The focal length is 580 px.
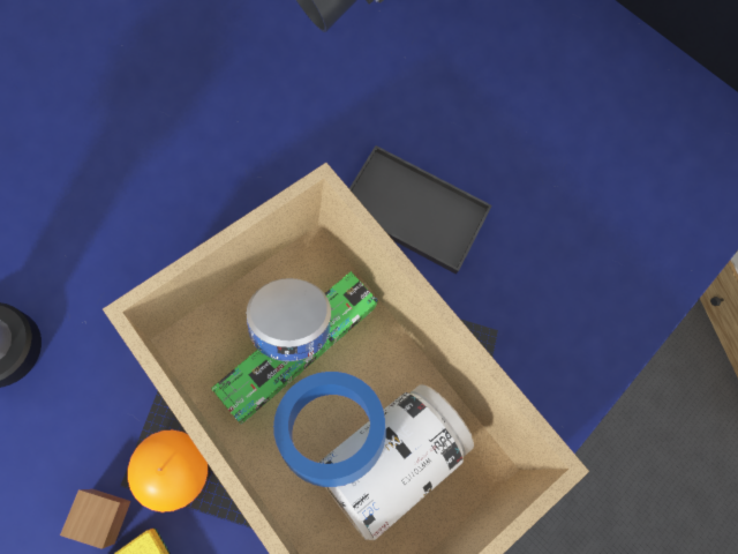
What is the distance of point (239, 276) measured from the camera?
66.0 centimetres

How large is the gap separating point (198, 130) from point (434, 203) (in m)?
0.309

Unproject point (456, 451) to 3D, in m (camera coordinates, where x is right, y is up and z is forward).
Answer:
(0.082, -0.165, 0.561)

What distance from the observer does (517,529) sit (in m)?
0.508

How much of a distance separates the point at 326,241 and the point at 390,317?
11.8 centimetres

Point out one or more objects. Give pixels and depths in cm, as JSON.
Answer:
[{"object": "box", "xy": [278, 374], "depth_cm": 60.1}, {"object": "can", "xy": [288, 319], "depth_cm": 57.3}, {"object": "cube", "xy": [95, 518], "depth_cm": 53.3}]

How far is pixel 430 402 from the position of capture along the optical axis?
573 mm

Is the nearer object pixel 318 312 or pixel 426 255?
pixel 318 312

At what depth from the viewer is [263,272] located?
67.3 cm

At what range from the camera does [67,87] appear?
0.720 metres

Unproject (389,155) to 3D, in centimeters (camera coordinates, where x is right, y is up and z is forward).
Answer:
(2.5, 15.2, 73.7)

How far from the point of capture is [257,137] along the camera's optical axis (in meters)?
0.732

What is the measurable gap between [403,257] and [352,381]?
0.424 ft

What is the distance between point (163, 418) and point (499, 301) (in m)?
0.403

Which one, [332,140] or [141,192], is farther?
[332,140]

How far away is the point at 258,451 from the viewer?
0.609m

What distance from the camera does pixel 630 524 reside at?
1.570m
